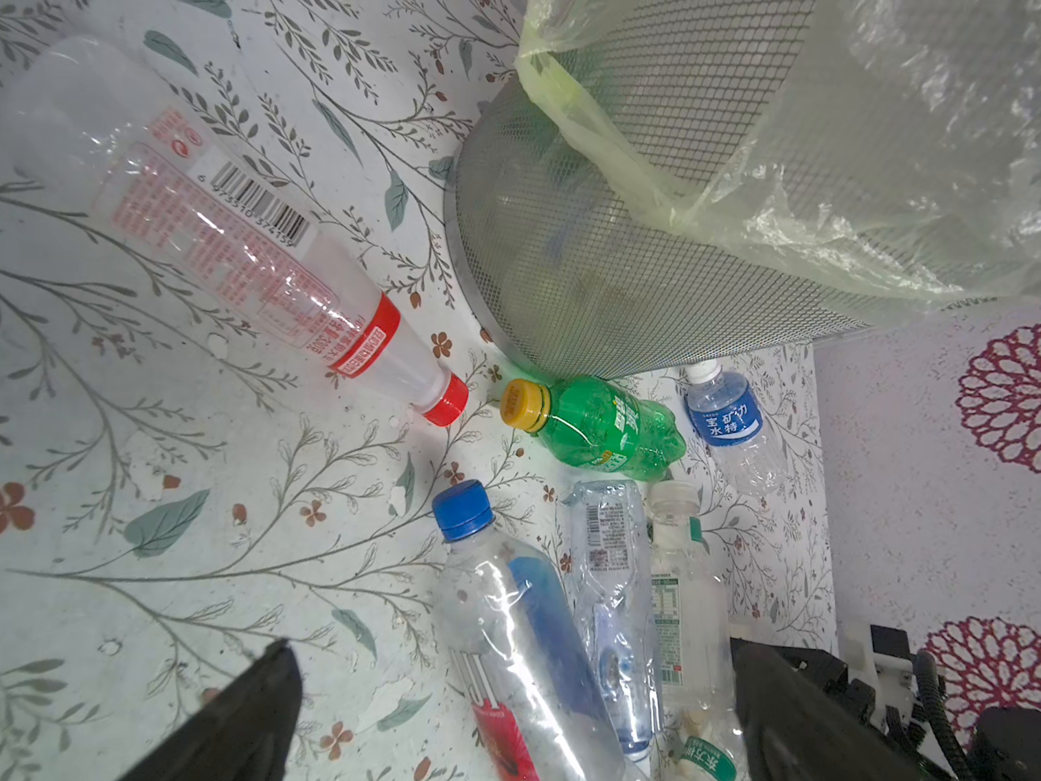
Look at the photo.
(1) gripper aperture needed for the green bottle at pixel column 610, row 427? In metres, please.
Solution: 0.061 metres or so.
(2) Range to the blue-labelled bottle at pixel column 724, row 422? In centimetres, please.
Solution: Roughly 45.4 centimetres from the viewpoint.
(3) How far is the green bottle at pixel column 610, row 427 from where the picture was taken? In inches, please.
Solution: The camera is 12.3 inches from the green bottle at pixel column 610, row 427.
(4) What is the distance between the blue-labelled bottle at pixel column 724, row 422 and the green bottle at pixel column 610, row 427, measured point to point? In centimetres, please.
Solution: Around 19.6 centimetres.
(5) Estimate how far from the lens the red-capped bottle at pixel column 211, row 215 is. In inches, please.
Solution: Somewhere near 6.8 inches.
